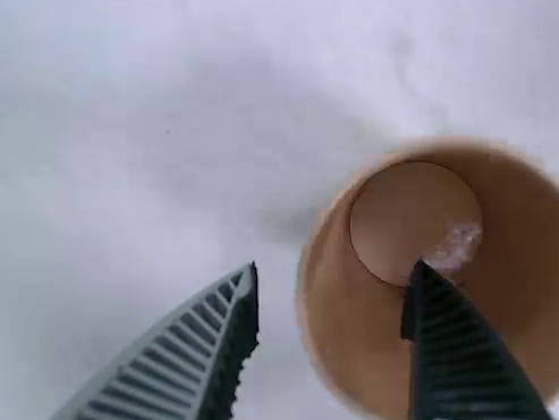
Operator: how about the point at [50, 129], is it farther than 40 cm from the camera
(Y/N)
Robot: N
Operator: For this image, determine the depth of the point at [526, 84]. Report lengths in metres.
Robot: 0.188 m
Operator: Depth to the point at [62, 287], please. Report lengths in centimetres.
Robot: 23.6 cm
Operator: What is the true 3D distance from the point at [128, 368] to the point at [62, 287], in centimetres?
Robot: 16.1 cm
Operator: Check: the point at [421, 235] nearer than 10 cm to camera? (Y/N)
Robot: N
